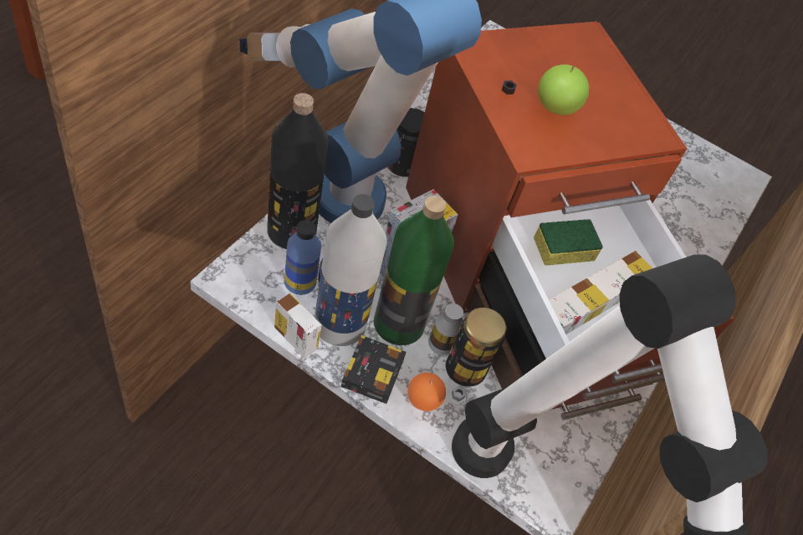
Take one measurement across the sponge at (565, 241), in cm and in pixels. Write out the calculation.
Physical span ≈ 9.8 cm
Endpoints: (536, 244), (599, 238)
Span in pixels = √((599 − 536)² + (244 − 238)²) = 63 px
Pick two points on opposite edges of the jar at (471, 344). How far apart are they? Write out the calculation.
Physical span ≈ 6.6 cm
Endpoints: (456, 337), (494, 356)
Span in pixels = √((494 − 456)² + (356 − 337)²) = 42 px
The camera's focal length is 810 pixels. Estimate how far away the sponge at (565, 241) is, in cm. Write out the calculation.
Depth = focal length × physical span ÷ span in pixels = 810 × 9.8 ÷ 63 = 126.0 cm
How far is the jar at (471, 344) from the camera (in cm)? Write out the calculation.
Depth = focal length × physical span ÷ span in pixels = 810 × 6.6 ÷ 42 = 127.3 cm
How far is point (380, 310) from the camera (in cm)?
131.0
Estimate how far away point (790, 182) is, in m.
3.039
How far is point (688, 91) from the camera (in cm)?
326.7
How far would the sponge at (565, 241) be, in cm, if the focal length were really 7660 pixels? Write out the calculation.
Depth = focal length × physical span ÷ span in pixels = 7660 × 9.8 ÷ 63 = 1191.6 cm
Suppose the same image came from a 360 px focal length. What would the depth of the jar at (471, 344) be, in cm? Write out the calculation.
Depth = focal length × physical span ÷ span in pixels = 360 × 6.6 ÷ 42 = 56.6 cm
